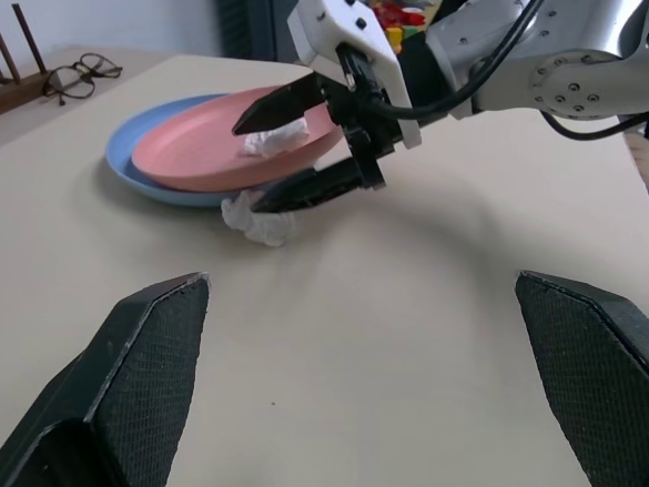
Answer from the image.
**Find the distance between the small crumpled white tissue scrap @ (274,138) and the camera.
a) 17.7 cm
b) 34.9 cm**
b) 34.9 cm

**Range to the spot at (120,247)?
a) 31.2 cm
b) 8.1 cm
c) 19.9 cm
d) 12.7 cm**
a) 31.2 cm

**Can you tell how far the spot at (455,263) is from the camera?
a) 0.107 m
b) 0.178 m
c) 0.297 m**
c) 0.297 m

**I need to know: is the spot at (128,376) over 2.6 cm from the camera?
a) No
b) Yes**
b) Yes

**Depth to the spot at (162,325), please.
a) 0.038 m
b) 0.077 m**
b) 0.077 m

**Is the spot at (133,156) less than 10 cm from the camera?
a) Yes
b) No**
b) No

